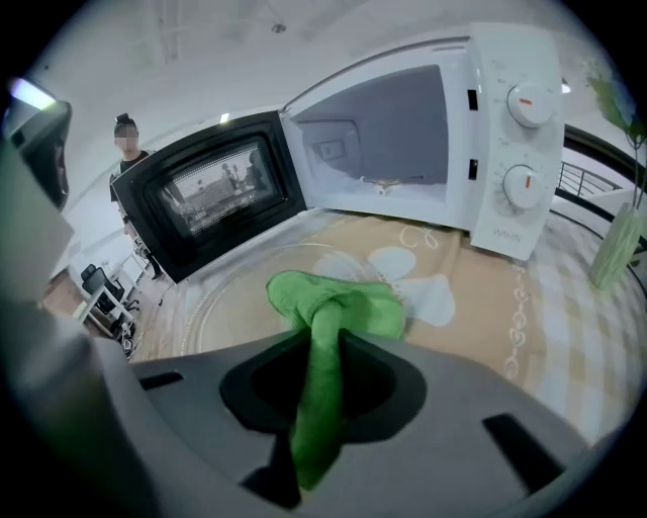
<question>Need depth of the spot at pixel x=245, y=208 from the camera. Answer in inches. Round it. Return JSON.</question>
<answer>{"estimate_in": 11}</answer>
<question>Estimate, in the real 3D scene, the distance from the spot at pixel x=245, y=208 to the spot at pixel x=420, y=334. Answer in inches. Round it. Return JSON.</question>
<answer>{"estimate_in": 14}</answer>
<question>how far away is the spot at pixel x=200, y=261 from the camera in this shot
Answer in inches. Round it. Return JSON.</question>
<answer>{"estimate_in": 10}</answer>
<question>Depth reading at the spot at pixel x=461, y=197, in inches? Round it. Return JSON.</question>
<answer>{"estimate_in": 6}</answer>
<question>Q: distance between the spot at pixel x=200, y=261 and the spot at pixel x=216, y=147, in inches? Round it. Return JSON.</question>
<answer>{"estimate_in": 9}</answer>
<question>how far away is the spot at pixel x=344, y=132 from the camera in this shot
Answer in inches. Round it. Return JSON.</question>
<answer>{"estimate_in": 14}</answer>
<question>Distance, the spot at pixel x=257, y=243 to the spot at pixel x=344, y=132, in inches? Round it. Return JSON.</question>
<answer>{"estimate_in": 15}</answer>
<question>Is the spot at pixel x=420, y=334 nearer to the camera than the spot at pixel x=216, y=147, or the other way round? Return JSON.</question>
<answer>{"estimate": "spot at pixel x=420, y=334"}</answer>
